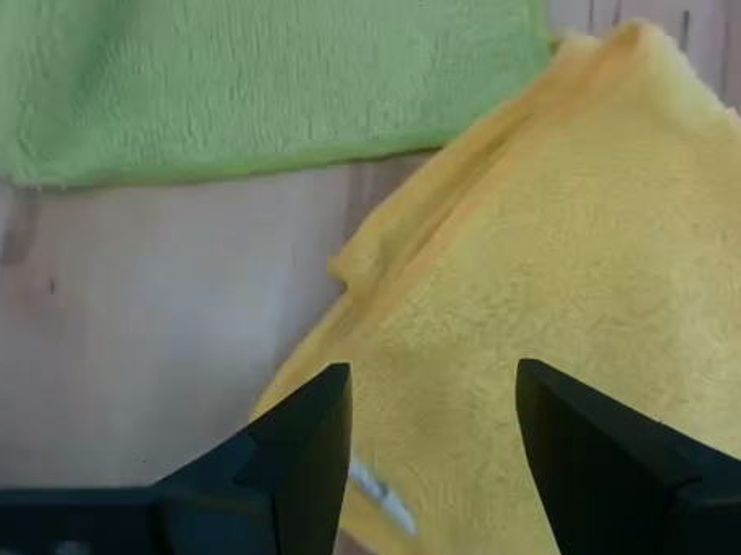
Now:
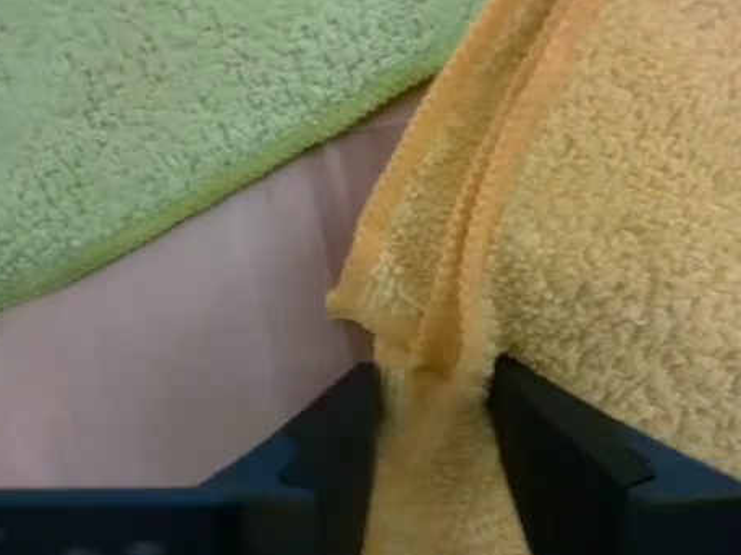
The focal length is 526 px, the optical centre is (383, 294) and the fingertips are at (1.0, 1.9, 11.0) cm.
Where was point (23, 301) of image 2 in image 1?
[145, 186]
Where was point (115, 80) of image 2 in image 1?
[256, 75]
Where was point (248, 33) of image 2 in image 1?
[344, 83]
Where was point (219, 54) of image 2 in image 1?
[323, 87]
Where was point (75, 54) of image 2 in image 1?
[237, 50]
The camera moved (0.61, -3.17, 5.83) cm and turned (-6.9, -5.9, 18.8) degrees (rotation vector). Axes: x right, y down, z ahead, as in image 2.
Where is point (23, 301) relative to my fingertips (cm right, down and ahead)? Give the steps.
Match in image 1: (145, 186)
Lens distortion: small
Without the rotation = (145, 186) rotated by (6.9, 5.9, -18.8) degrees = (171, 199)
Shift in x = 171 - 23 = 148 px
Pixels from centre = 171 - 383 = -212 px
Depth = (focal length * move right - pixels from centre * move ahead) / shift = (526 * 0.61 - (-212) * 5.83) / 148 = (320.86 - (-1235.96)) / 148 = 1556.82 / 148 = 10.5 cm
Right of the camera = (x - centre x) * depth / focal length = (23 - 383) * 10.5 / 526 = -7.2 cm
Down from the camera = (y - centre y) * depth / focal length = (301 - 294) * 10.5 / 526 = 0.1 cm
Offset = (right, down, depth) - fingertips = (-7.2, 0.1, 10.5) - (1.0, 1.9, 11.0) = (-8.2, -1.8, -0.5) cm
If I closed now, would that point be between the fingertips? no
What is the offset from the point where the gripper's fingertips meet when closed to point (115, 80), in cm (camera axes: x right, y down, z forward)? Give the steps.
Match in image 1: (256, 75)
Lens distortion: small
Without the rotation = (256, 75) rotated by (6.9, 5.9, -18.8) degrees = (231, 51)
Shift in x = 231 - 115 = 116 px
Pixels from centre = 231 - 383 = -152 px
Depth = (focal length * move right - pixels from centre * move ahead) / shift = (526 * 0.61 - (-152) * 5.83) / 116 = (320.86 - (-886.16)) / 116 = 1207.02 / 116 = 10.4 cm
Right of the camera = (x - centre x) * depth / focal length = (115 - 383) * 10.4 / 526 = -5.3 cm
Down from the camera = (y - centre y) * depth / focal length = (80 - 294) * 10.4 / 526 = -4.2 cm
Offset = (right, down, depth) - fingertips = (-5.3, -4.2, 10.4) - (1.0, 1.9, 11.0) = (-6.3, -6.1, -0.6) cm
If I closed now, would that point be between the fingertips? no
